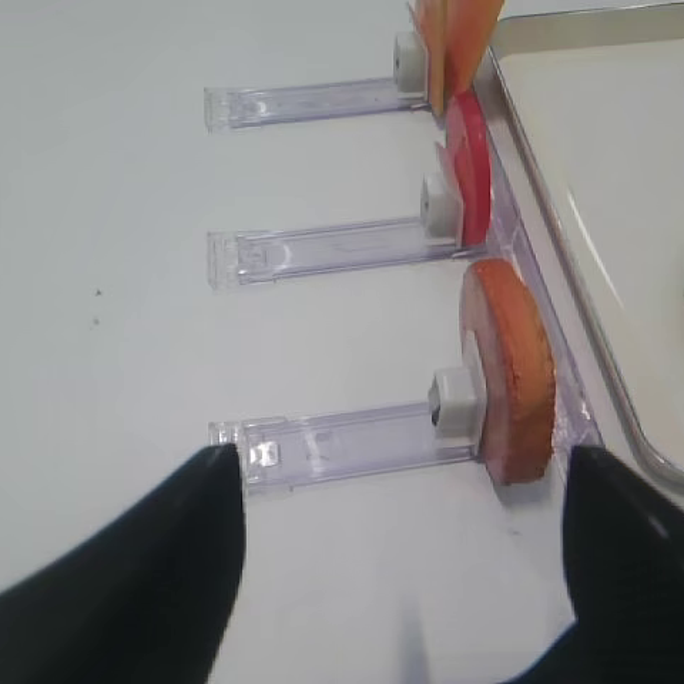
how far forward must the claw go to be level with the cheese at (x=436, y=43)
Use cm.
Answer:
36 cm along the approach axis.
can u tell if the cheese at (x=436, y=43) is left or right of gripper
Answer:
Right for the cheese at (x=436, y=43).
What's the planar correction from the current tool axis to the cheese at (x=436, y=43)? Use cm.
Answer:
Move 3 cm to the right and 7 cm up.
